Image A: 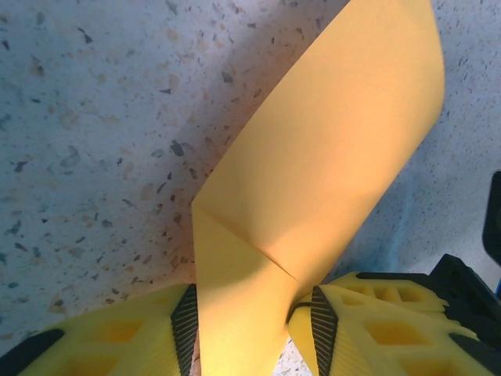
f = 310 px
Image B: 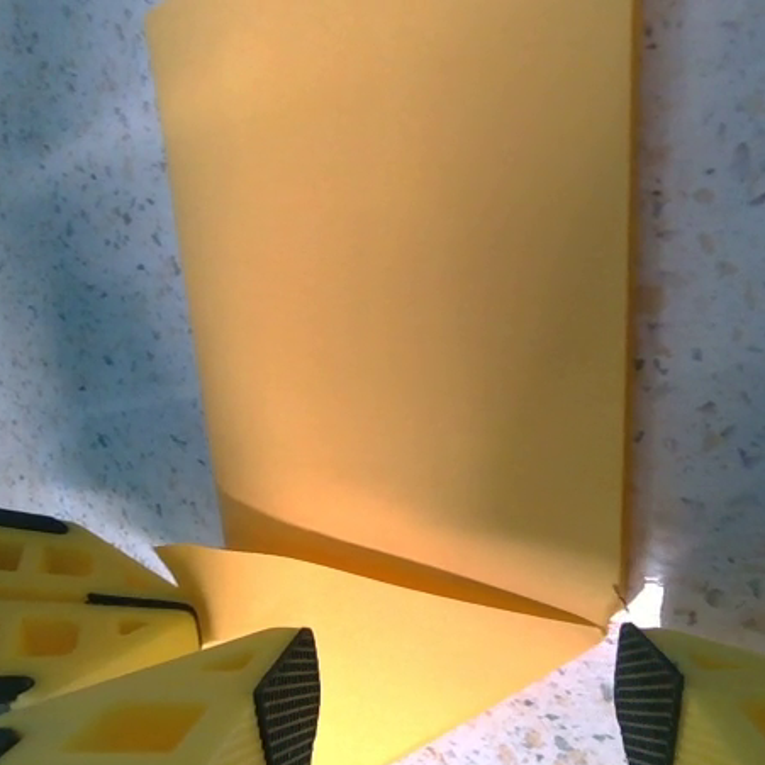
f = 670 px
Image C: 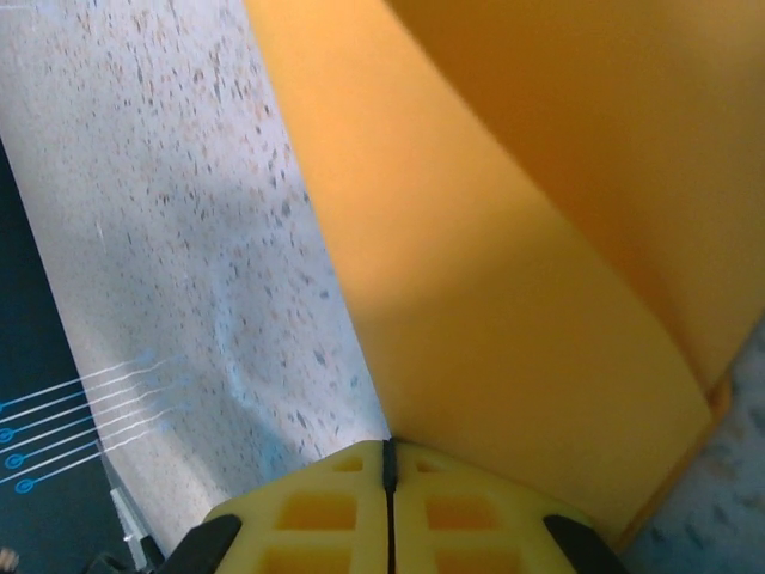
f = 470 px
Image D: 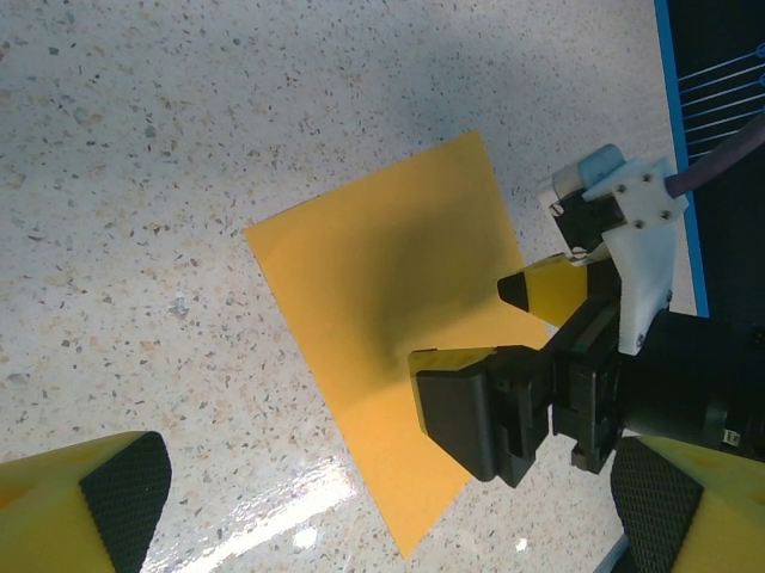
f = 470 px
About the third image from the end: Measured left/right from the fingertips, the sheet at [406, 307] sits 1.0 cm to the left.
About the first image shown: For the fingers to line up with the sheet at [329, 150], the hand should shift 2.9 cm to the right.
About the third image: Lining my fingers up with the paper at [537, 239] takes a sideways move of 1.8 cm to the right.
